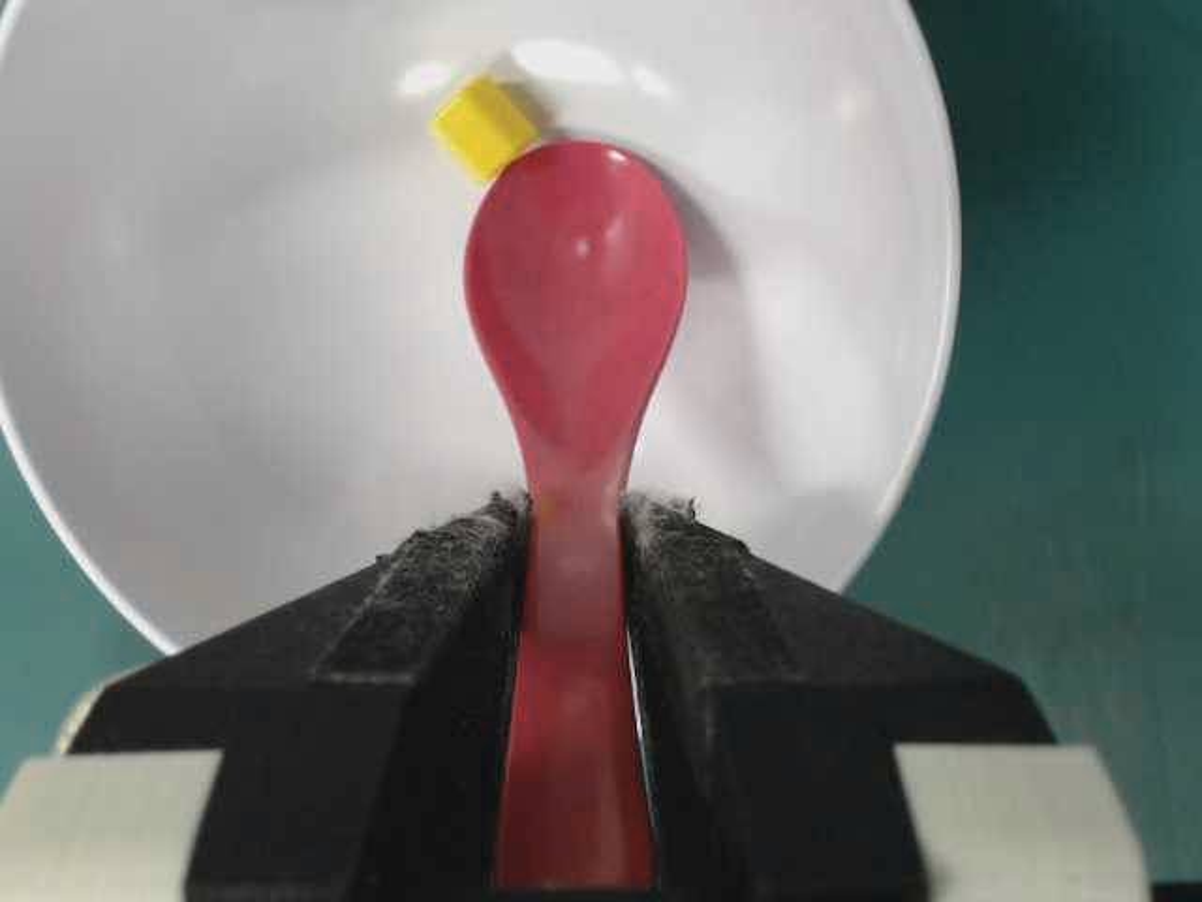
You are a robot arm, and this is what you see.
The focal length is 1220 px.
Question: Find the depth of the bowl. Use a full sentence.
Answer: The distance from the camera to the bowl is 22.3 centimeters.

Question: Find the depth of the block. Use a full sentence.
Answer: The distance from the camera to the block is 21.1 centimeters.

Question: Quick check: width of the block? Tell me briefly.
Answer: The width of the block is 1.4 centimeters.

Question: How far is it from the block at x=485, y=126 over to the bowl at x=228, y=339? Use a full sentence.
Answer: The straight-line distance between the block and the bowl is 6.1 centimeters.

